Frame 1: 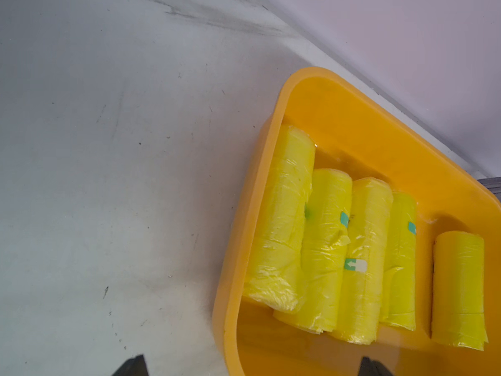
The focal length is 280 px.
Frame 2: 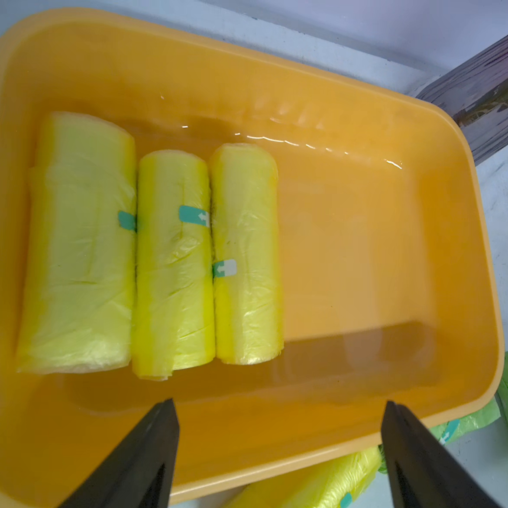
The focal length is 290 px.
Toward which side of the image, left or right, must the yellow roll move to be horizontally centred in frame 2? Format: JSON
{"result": "right"}
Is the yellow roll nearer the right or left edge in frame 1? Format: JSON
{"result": "right"}
